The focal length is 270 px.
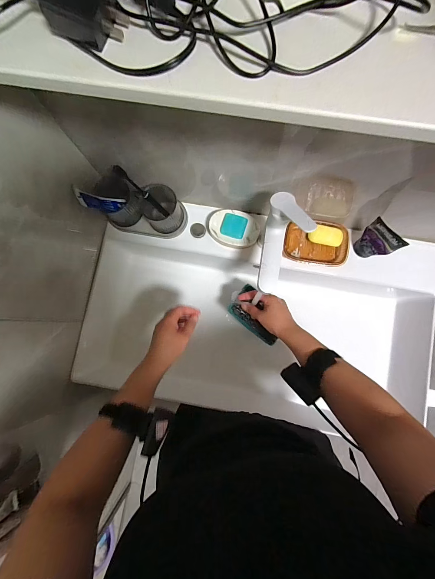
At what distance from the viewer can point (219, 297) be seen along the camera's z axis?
29.74 inches

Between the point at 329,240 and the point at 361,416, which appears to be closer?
the point at 361,416

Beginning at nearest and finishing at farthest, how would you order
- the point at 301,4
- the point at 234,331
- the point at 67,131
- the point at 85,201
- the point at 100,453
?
the point at 301,4, the point at 100,453, the point at 67,131, the point at 85,201, the point at 234,331

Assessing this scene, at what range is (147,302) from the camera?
76.3 cm

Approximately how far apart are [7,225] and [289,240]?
538mm

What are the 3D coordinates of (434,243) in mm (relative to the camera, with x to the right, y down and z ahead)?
(509, -108, 637)

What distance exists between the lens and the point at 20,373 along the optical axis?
0.474 metres

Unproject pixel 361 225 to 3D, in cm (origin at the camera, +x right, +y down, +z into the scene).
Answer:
(32.2, -14.3, 60.6)

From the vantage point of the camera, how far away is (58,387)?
59.8cm

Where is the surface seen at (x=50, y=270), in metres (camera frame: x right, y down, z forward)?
(-0.313, -0.035, 0.508)

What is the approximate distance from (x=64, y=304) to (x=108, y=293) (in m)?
0.142

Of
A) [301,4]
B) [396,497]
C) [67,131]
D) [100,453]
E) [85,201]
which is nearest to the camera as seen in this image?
[301,4]

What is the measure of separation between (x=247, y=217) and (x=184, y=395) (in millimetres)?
503

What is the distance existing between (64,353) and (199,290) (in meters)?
0.368

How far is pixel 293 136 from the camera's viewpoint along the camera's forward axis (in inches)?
21.40

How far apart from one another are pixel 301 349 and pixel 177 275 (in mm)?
413

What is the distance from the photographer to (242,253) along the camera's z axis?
64.3 centimetres

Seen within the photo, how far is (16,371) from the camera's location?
46.3 centimetres

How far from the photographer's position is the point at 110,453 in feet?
1.238

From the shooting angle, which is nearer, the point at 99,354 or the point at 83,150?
the point at 83,150

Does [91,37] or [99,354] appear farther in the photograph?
[99,354]

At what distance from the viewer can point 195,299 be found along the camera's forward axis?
30.76 inches

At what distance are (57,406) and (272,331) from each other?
50.9 cm
